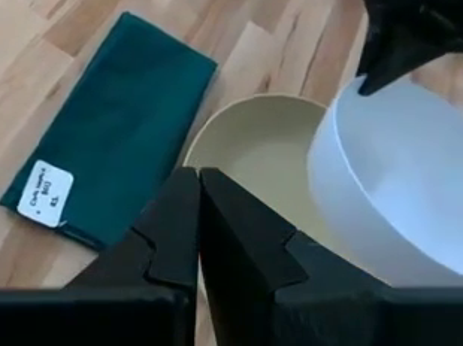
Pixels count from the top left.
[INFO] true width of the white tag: 1.3 inches
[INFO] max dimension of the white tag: 1.9 inches
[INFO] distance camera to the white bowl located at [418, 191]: 14.3 inches
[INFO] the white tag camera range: 15.7 inches
